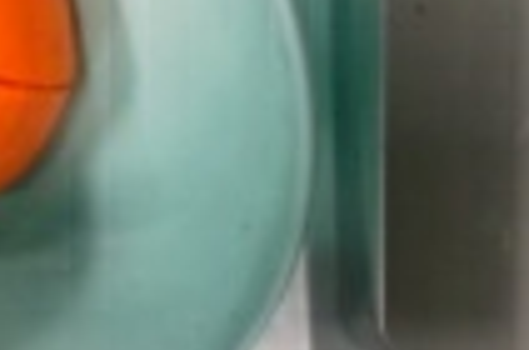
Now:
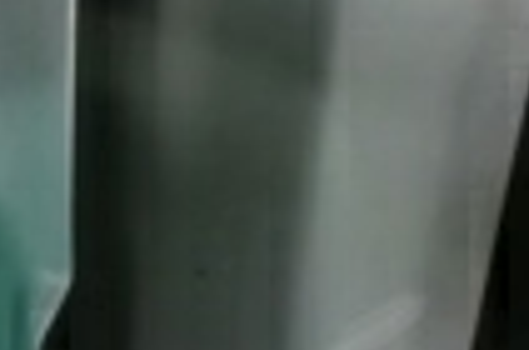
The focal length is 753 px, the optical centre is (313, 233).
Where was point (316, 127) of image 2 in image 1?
out of view
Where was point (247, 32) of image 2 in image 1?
out of view
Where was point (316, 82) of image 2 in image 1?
out of view
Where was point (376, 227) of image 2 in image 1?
out of view
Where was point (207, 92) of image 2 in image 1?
out of view
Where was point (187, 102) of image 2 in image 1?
out of view
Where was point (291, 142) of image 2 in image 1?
out of view
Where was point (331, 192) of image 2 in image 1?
out of view
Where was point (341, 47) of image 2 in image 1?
out of view
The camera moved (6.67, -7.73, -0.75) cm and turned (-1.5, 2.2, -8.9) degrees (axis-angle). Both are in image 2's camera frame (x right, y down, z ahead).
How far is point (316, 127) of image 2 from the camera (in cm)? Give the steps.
In image 1: out of view, so can't triangulate
Depth ≈ 19.6 cm
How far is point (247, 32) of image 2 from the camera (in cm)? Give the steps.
In image 1: out of view, so can't triangulate
Depth ≈ 19.5 cm
